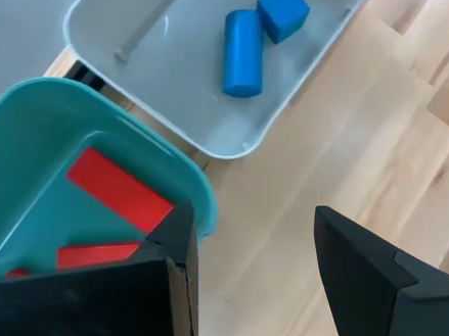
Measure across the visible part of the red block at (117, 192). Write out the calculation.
Real size: about 3.0 cm
Edges: (108, 207), (131, 174)
Size in the image = sqrt((131 - 108)^2 + (207 - 174)^2) = 40 px
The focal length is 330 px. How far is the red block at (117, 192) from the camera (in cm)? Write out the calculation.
Distance = focal length * real size / size in the image = 330 * 3.0 / 40 = 24.8 cm
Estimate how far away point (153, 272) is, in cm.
3.9
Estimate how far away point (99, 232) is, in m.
0.259
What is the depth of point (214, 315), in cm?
26.2
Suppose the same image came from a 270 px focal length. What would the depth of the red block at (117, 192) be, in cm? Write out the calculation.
Distance = focal length * real size / size in the image = 270 * 3.0 / 40 = 20.2 cm
